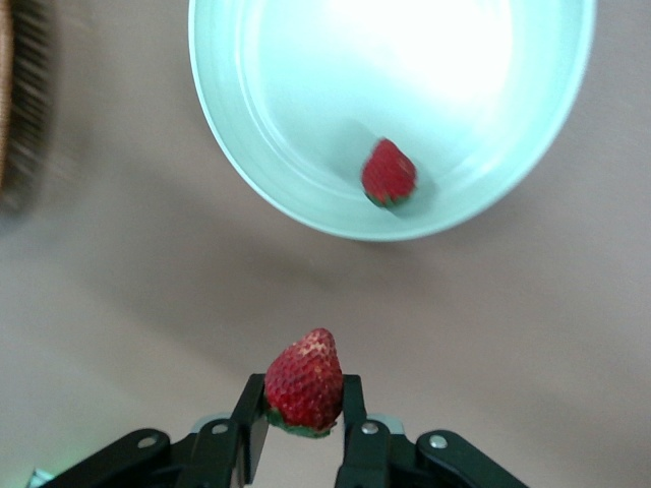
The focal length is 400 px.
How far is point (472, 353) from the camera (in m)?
0.28
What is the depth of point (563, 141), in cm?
21.8
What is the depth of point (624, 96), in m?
0.20
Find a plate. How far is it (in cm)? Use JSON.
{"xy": [305, 102], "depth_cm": 23.0}
